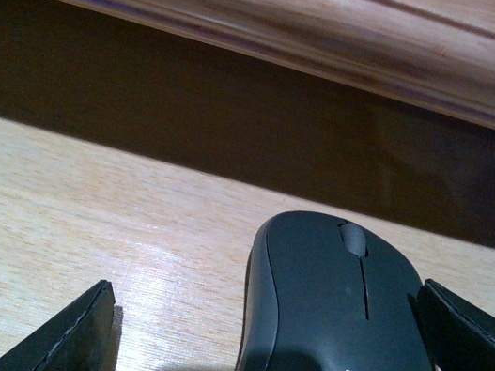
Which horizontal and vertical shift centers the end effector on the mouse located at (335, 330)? 2 cm right, then 0 cm down
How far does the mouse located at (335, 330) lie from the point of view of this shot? ~9 cm
